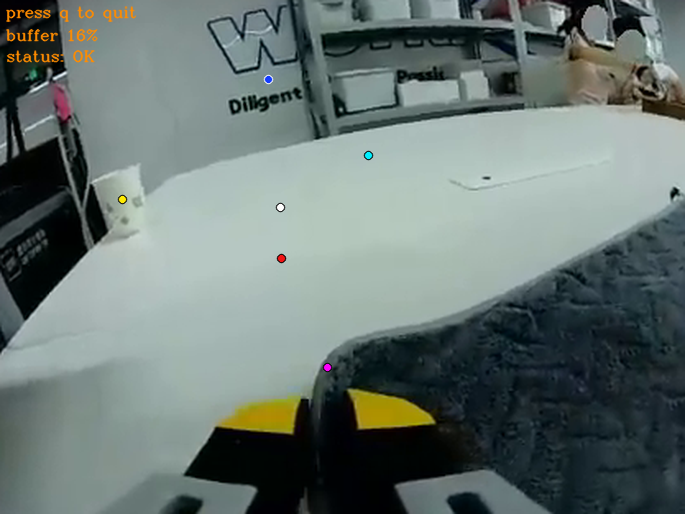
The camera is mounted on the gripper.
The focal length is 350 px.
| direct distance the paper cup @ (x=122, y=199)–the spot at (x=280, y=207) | 20.8 cm |
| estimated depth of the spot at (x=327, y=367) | 13.0 cm |
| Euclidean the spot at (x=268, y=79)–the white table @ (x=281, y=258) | 239.6 cm |
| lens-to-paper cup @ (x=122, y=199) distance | 36.8 cm |
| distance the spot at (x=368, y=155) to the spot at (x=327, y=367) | 47.6 cm |
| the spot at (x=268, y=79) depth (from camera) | 222.4 cm |
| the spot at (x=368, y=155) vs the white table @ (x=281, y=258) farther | The spot at (x=368, y=155) |
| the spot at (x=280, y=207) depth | 37.0 cm |
